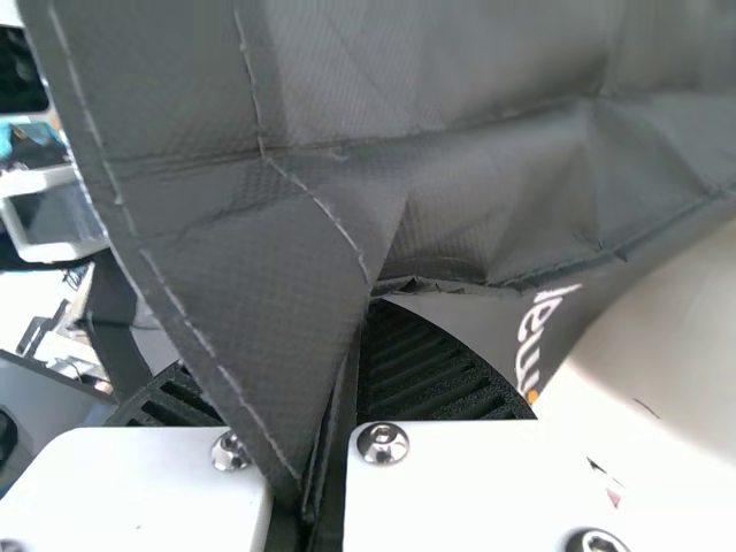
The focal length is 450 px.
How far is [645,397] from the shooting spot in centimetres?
33.0

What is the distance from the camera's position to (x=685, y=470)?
29.0 centimetres

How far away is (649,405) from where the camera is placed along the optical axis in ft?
1.071

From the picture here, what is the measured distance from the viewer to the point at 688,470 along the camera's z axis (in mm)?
289

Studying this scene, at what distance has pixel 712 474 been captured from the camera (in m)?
0.279

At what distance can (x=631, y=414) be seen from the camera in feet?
1.090

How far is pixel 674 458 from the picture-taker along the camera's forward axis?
298mm
